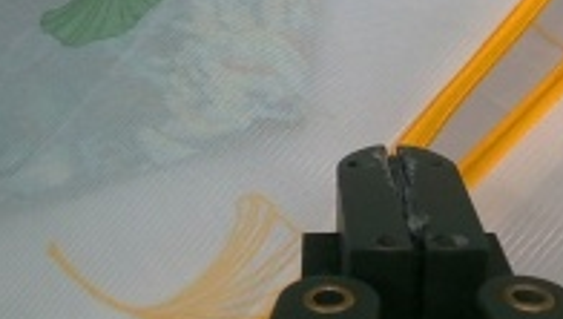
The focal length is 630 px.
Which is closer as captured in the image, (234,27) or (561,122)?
(561,122)

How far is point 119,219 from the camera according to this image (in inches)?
6.35

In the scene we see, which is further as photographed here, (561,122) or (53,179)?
(53,179)

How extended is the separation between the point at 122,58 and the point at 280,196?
0.065 m

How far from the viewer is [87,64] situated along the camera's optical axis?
0.185 metres

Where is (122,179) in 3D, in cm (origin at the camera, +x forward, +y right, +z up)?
(16.7, -4.1, -0.5)

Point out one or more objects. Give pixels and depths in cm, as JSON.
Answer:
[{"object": "zipper", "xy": [481, 58], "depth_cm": 16.0}]

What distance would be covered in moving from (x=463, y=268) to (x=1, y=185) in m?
0.140

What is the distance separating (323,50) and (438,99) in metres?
0.035

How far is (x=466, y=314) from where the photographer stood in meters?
0.070

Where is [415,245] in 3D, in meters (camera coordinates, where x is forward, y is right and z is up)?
(0.075, 0.017, -0.011)

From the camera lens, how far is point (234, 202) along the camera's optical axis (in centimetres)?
15.6

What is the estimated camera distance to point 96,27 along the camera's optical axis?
0.619 feet

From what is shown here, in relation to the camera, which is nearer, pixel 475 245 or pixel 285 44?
pixel 475 245

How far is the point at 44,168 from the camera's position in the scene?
0.175 metres

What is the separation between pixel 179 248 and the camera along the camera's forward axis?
0.502 feet

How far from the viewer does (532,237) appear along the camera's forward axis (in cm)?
13.3

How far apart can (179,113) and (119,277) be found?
46 millimetres
